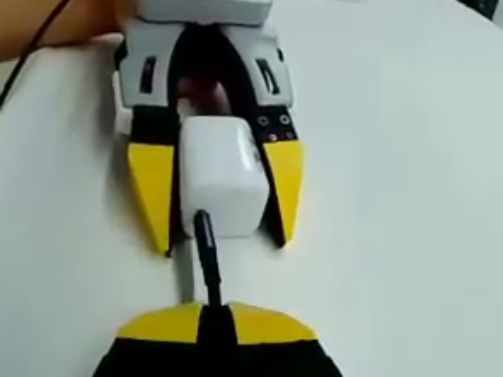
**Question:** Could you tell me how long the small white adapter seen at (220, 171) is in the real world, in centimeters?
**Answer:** 5.6 centimeters

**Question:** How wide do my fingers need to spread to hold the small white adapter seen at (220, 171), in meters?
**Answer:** 0.036 meters

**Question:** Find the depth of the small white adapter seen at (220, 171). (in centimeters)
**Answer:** 15.2 centimeters

